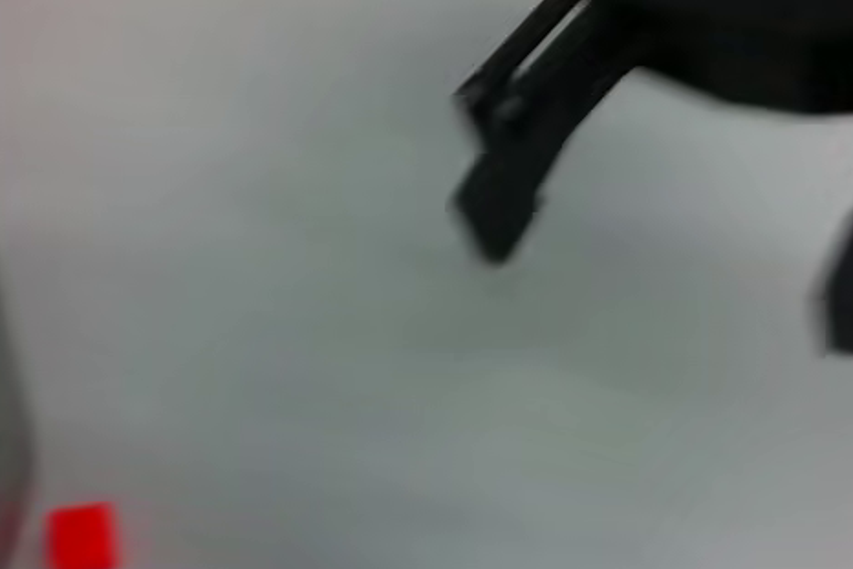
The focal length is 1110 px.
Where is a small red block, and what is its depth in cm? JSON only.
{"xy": [83, 533], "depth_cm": 28.4}
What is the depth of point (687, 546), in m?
0.304
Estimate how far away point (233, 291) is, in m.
0.345
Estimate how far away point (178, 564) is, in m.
0.291
